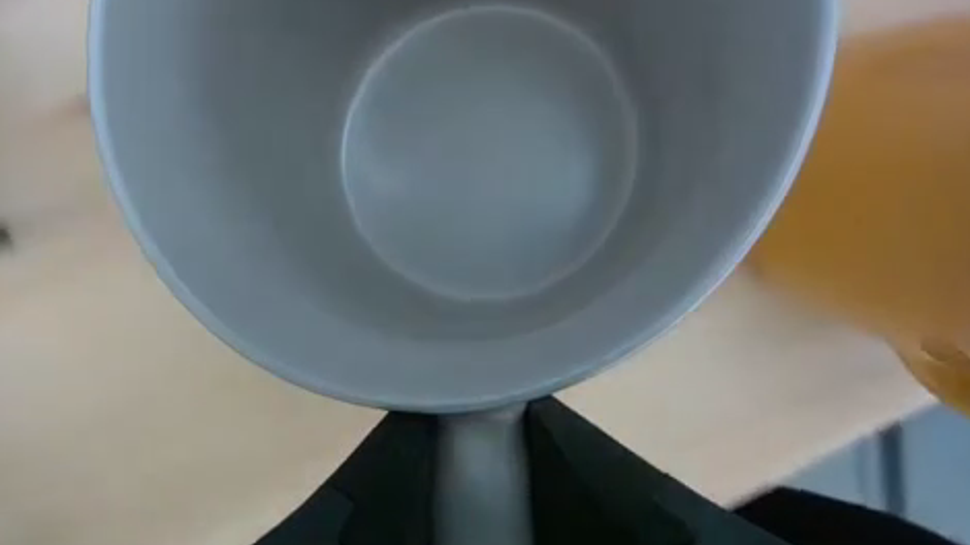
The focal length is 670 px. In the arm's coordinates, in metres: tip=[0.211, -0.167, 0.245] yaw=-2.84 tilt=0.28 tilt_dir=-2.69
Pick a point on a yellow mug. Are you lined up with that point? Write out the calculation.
Yellow mug: at (923, 242)
Where the gripper would land: (473, 426)
Offset right in the picture ≈ 0.123 m
Offset up in the picture ≈ 0.018 m
Picture right, in the arm's axes = (cos(yaw), sin(yaw)) = (cos(-2.84), sin(-2.84)) = (-0.955, -0.297)
Picture up, in the arm's axes = (-sin(yaw), cos(yaw)) = (0.297, -0.955)
Move = offset right · picture right + offset up · picture up = 0.123 · (-0.955, -0.297) + 0.018 · (0.297, -0.955) = (-0.112, -0.054) m
Goal = tip + move = (0.211, -0.167) + (-0.112, -0.054) = (0.099, -0.221) m
Distance to move = √((-0.112)² + (-0.054)²) = 0.124 m
Lined up (within 0.02 m)? 0.124 ≥ 0.02, so no
